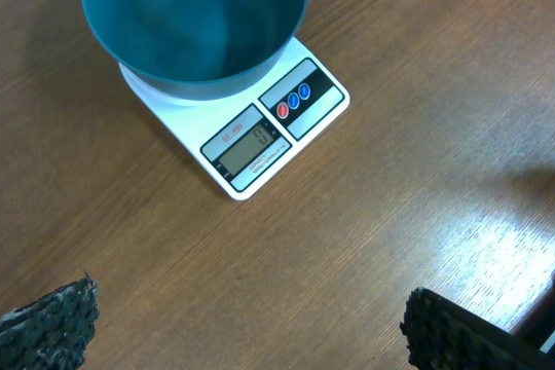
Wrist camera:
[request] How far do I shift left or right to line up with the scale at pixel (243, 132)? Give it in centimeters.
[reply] Roughly 1.2 centimeters to the left.
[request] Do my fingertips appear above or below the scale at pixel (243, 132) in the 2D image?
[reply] The fingertips appear below the scale at pixel (243, 132) in the 2D image.
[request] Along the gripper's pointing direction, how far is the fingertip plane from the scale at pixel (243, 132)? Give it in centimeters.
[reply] About 22.9 centimeters along the axis.
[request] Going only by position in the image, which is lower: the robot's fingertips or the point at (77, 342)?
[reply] In the image, the point at (77, 342) appears lower than the robot's fingertips.
